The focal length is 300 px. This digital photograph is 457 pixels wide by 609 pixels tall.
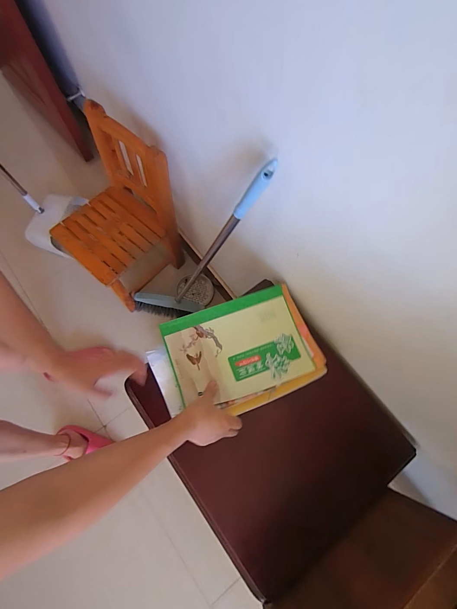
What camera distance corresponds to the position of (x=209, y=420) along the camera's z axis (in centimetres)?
47.4

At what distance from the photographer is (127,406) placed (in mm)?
1017

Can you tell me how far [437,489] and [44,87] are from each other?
1784 millimetres

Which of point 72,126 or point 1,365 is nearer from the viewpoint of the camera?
point 1,365

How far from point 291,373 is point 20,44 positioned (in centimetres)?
141.9

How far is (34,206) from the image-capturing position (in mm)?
1132

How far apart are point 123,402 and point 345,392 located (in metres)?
0.730

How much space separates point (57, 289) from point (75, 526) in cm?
110.9

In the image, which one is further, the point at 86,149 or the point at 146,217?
the point at 86,149

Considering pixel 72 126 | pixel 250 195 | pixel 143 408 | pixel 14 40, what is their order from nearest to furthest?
pixel 250 195
pixel 143 408
pixel 14 40
pixel 72 126

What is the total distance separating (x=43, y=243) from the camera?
3.806 ft

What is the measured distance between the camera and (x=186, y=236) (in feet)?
3.649

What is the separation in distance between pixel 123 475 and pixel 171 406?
0.217m

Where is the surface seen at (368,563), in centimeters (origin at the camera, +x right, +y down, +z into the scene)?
(20.7, 38.2, 43.9)

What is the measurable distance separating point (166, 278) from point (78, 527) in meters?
0.987

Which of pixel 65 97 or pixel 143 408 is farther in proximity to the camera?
pixel 65 97

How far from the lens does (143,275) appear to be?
45.65 inches

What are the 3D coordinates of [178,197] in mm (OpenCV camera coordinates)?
(-158, -336, 931)

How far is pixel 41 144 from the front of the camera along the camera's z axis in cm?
184.6

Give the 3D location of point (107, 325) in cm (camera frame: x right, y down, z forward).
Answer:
(-51.6, 9.2, 127.5)

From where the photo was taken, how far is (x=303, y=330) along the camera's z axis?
2.009ft

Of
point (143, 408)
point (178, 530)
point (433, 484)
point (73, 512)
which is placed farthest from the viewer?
point (178, 530)

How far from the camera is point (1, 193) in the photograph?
1.052 m
